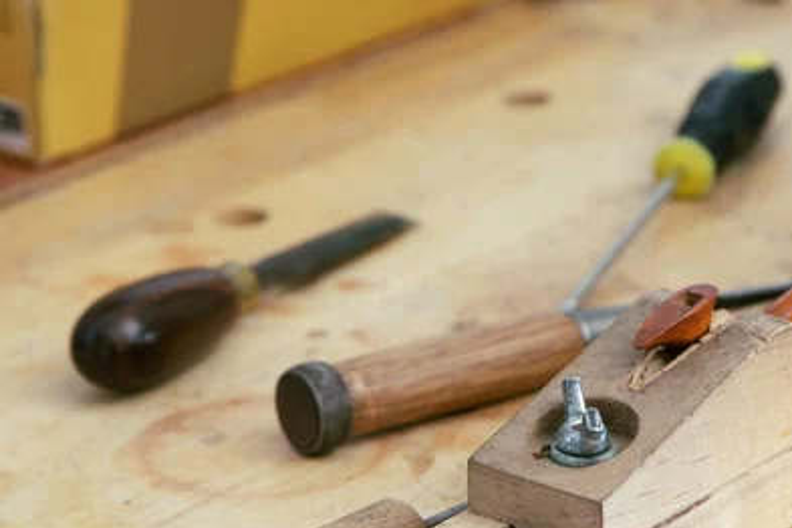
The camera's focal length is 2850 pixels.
Estimate the screwdriver shaft near (619, 244)'s real width, not how big it looks in the image. Give it in centimetres. -> 0.4 cm
How wide is the yellow and black screwdriver handle near (720, 123) where the fingers would close on it? Give it in centimetres. -> I'd put it at 3.1 cm.
What depth would a depth sensor at the camera report for the metal bolt? Give it in centimetres. -> The metal bolt sits about 88.4 cm away.
